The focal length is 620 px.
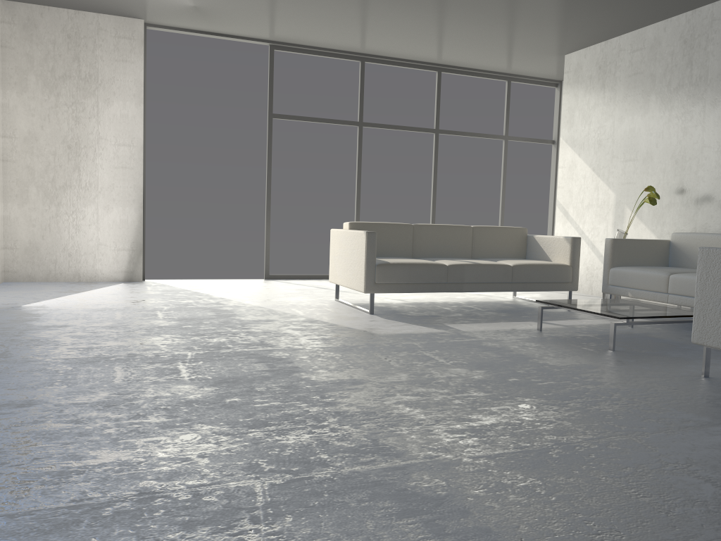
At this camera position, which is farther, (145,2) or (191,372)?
(145,2)

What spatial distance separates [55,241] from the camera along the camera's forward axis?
5.81 metres

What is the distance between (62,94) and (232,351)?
3.96 metres

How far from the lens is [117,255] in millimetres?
6019

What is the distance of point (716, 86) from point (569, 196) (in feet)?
6.10

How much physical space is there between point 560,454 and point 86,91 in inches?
217

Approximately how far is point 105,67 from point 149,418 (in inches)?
190

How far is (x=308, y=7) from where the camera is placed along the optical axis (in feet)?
17.8

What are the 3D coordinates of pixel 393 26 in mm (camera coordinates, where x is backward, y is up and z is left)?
(-5879, 2297, -315)

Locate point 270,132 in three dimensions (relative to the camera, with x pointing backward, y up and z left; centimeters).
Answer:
(-662, 147, 96)

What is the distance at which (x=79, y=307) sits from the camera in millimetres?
4325

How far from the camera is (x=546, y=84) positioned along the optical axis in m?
7.82

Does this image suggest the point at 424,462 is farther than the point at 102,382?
No

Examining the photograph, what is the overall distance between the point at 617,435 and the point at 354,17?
4.70m

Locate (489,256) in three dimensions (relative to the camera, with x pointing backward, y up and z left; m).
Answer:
(-5.45, 0.12, -1.13)

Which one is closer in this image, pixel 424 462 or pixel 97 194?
pixel 424 462

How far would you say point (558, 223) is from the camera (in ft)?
22.2

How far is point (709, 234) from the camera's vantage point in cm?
477

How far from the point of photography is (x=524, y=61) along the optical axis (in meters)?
6.98

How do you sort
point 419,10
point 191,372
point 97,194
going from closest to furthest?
point 191,372
point 419,10
point 97,194

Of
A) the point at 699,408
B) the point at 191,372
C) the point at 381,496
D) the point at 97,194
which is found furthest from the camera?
the point at 97,194

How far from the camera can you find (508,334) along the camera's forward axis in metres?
3.80

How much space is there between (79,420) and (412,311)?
2981 millimetres
